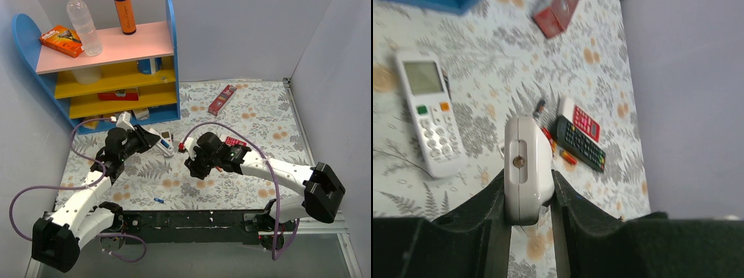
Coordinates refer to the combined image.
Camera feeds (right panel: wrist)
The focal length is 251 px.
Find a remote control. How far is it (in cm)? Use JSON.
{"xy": [428, 114], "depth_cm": 26.9}
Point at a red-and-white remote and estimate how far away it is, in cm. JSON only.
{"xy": [581, 121], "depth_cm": 49.3}
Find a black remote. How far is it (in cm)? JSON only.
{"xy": [581, 143], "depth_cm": 47.4}
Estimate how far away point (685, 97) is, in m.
0.707
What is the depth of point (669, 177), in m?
0.743
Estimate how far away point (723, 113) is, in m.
0.648
